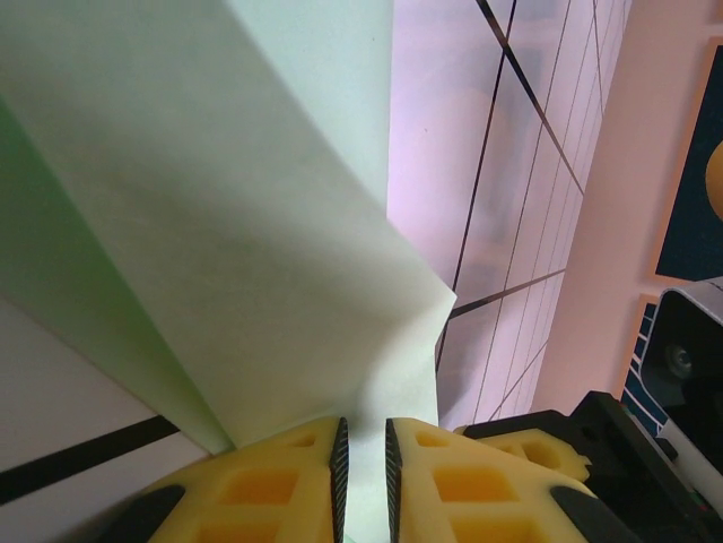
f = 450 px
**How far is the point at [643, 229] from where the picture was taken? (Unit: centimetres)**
62.4 centimetres.

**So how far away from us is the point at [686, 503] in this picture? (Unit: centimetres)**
13.3 centimetres.

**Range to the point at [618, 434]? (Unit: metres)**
0.152 metres.

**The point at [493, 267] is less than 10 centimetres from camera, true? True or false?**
False.

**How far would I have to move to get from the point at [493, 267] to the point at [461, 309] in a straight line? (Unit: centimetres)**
4.6 centimetres.

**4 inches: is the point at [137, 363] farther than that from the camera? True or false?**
False.

